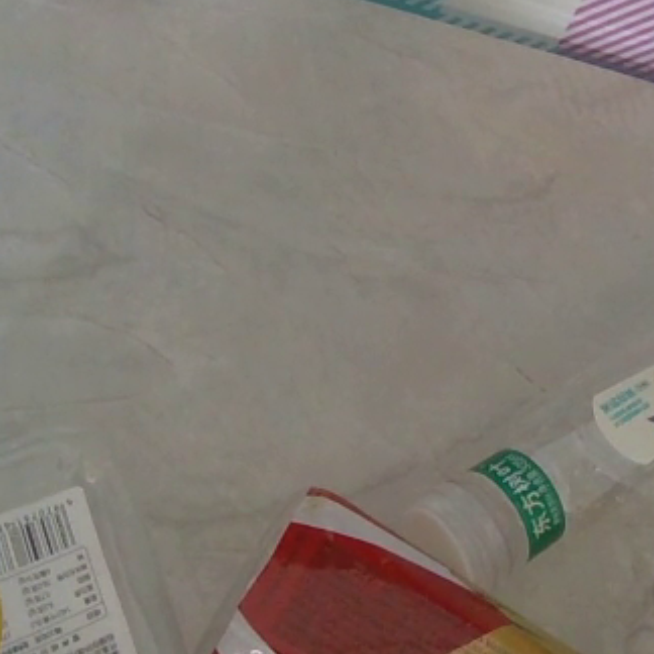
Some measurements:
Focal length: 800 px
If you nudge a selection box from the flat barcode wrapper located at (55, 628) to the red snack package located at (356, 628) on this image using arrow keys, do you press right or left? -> Right.
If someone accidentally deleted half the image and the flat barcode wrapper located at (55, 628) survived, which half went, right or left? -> Right.
